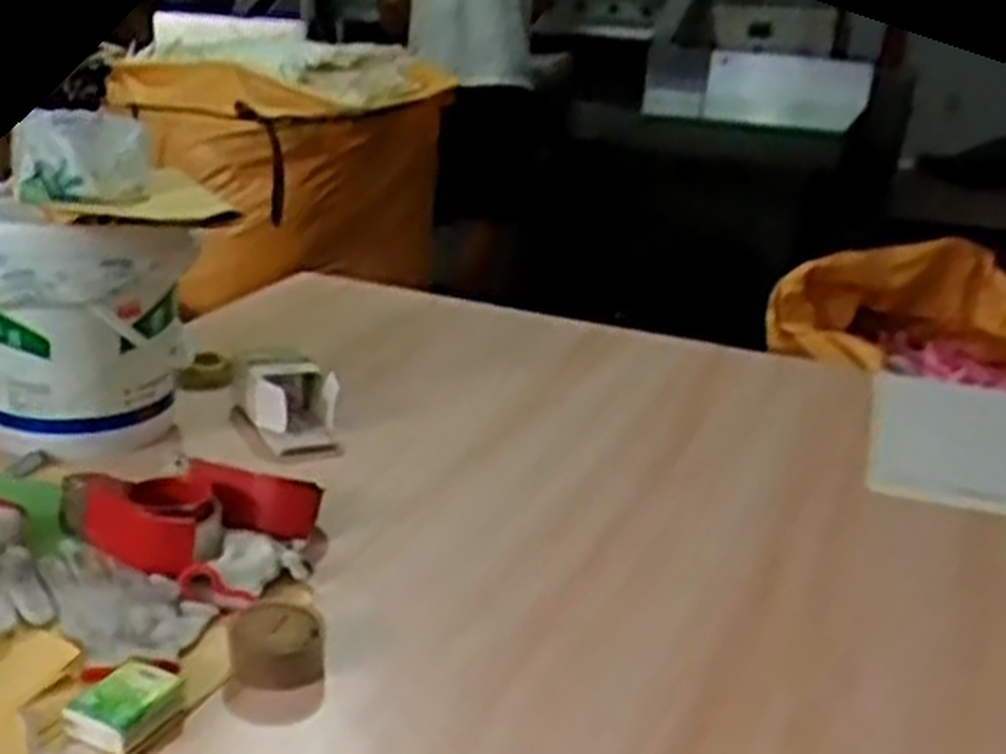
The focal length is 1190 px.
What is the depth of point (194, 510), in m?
1.037
